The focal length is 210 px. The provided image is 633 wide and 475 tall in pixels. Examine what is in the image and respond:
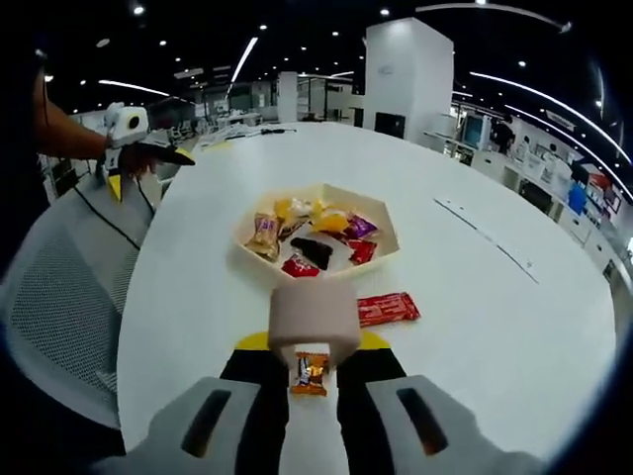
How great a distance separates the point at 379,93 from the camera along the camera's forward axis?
2.537 metres

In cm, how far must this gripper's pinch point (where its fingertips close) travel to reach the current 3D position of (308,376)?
5.1

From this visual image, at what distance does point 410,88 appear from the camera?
202.9cm

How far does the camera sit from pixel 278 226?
27.7 cm

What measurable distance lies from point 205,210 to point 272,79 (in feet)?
23.646

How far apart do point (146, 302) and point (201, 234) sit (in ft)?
0.468

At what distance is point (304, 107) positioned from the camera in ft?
18.699

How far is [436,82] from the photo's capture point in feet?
6.635

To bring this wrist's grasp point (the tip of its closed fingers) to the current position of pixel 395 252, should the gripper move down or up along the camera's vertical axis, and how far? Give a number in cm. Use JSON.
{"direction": "up", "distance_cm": 4.2}

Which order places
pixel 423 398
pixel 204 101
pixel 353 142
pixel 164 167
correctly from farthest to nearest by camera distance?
pixel 204 101 > pixel 164 167 > pixel 353 142 > pixel 423 398

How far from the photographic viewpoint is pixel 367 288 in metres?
0.218

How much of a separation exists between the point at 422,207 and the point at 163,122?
8053 mm

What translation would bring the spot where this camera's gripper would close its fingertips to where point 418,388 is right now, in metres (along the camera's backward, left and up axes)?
(0.078, -0.023, 0.006)

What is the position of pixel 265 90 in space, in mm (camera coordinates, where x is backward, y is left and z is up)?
(-5413, 1572, 4860)

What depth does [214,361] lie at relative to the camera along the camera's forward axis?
0.145 meters

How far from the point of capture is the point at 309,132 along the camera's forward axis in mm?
1132

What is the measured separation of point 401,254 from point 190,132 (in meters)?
7.685

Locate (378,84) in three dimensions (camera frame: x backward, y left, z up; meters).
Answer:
(-2.476, -0.996, 2.410)

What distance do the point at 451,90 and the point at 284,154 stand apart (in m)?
3.473

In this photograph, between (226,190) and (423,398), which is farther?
(226,190)

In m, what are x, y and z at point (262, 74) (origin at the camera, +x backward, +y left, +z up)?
(-5.054, 1.657, 5.339)

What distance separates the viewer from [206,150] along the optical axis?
2.727 ft

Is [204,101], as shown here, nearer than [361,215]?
No

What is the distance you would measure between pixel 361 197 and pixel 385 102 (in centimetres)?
313.8

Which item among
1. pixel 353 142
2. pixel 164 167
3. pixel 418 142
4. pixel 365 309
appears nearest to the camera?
pixel 365 309

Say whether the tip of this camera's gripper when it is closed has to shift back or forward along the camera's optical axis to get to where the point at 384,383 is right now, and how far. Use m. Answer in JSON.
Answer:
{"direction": "back", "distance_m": 0.072}

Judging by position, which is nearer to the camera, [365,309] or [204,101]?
[365,309]
